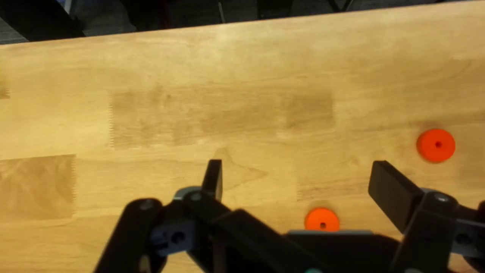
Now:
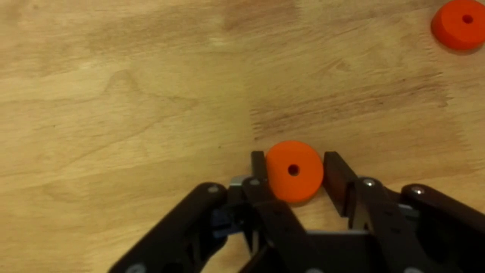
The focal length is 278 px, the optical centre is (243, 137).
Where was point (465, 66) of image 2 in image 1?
[431, 171]
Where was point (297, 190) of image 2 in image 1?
hidden
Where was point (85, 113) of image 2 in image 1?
[201, 172]
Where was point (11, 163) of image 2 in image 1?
[162, 196]
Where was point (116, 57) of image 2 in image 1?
[219, 138]
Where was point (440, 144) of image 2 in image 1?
hidden
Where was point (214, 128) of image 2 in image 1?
[274, 191]
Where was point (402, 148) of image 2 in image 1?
[380, 217]
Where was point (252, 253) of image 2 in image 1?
on the gripper
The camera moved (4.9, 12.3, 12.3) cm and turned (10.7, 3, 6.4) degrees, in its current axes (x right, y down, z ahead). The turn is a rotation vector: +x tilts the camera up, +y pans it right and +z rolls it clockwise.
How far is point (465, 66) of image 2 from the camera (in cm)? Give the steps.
Same point in image 1: (431, 171)
Lens distortion: small
With the camera's turn undone = (431, 171) rotated by (-10.7, -3, -6.4) degrees = (422, 203)
Disparity in y = 203 - 66 = 137 px
Pixels from centre = 203 - 137 = 66 px
Depth = (focal length * move down - pixels from centre * move ahead) / disparity = (278 * 12.3 - 66 * 12.3) / 137 = (3419.4 - 811.8) / 137 = 2607.6 / 137 = 19.0 cm
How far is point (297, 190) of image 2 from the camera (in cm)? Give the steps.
Same point in image 1: hidden, so can't triangulate
Depth ≈ 16.4 cm
